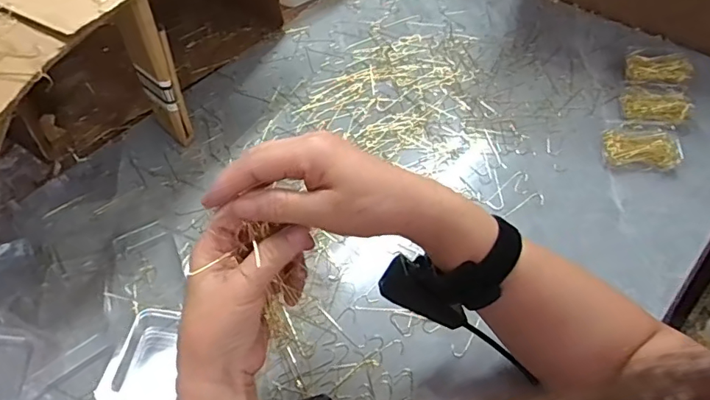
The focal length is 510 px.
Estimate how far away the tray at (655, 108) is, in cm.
60.0
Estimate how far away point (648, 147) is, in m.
0.556
